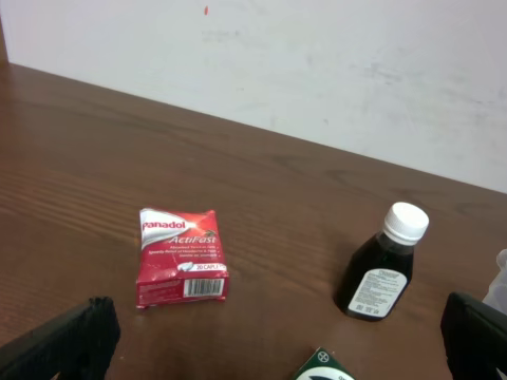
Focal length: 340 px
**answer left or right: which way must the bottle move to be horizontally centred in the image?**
left

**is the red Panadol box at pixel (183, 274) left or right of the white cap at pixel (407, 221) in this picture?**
left

